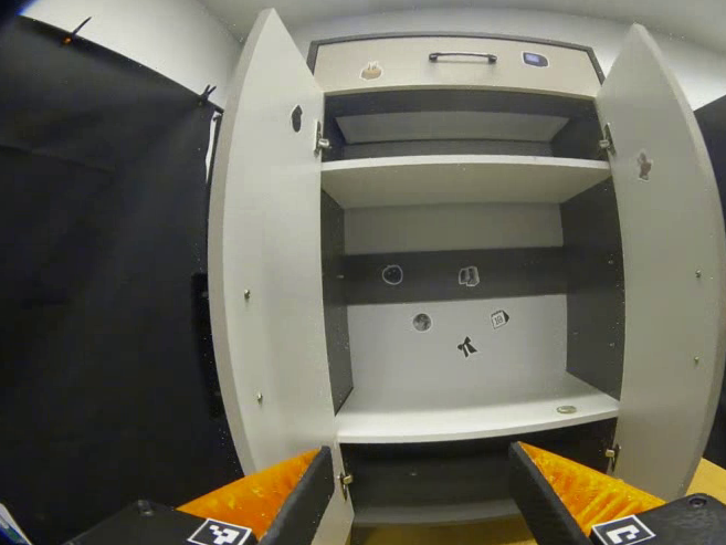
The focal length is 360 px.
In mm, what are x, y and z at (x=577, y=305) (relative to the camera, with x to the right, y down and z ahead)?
(420, 71, 601)

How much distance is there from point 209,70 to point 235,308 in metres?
1.979

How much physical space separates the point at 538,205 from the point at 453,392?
485mm

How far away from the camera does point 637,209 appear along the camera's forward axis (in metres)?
0.386

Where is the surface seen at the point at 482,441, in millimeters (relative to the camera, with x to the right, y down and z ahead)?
(248, 417, 652)

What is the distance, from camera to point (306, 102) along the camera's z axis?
436 millimetres

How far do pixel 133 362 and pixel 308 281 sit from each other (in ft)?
2.255

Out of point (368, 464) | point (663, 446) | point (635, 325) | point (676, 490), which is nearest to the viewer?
point (676, 490)

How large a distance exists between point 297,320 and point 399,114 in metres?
0.462

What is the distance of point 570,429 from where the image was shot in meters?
0.566

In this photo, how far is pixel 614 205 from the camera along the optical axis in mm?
451

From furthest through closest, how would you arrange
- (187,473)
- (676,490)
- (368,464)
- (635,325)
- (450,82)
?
(187,473) > (368,464) > (450,82) > (635,325) > (676,490)

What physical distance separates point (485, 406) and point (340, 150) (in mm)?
615

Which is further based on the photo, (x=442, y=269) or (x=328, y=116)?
(x=442, y=269)

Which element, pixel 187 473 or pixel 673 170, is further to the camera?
pixel 187 473

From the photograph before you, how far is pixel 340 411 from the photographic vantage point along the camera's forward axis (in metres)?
0.565

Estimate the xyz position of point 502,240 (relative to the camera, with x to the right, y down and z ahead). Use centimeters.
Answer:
(28.6, -7.9, 68.9)

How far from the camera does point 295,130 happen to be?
40.3 centimetres

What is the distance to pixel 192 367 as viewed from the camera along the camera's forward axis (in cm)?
96.2

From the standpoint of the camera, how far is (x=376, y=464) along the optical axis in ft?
2.122

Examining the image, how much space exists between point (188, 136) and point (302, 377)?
1042 mm

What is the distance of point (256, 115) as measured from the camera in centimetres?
29.5

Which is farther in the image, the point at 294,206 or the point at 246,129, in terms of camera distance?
the point at 294,206
